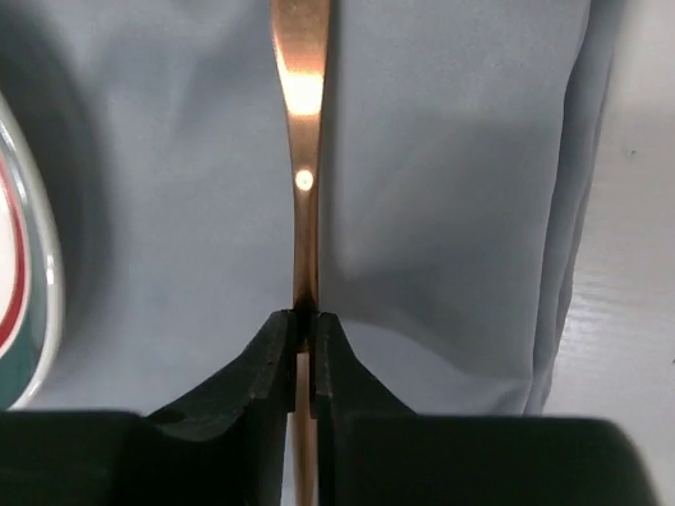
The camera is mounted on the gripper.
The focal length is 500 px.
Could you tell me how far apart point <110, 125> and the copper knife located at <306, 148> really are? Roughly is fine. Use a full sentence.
Measured point to point, point <110, 125> and the copper knife located at <306, 148> are 2 inches apart.
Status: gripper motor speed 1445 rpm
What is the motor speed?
The gripper motor speed is 1445 rpm.
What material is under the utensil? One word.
Cloth
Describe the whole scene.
A long, shiny copper-coloured utensil runs down the middle of the view, with the two dark gripper fingers around it. Beneath it is a smooth grey cloth lying on a pale surface. At the left edge is part of a round dish with white, red and teal bands.
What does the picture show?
A dark gripper has its fingers at a shiny copper-coloured utensil above a grey cloth.
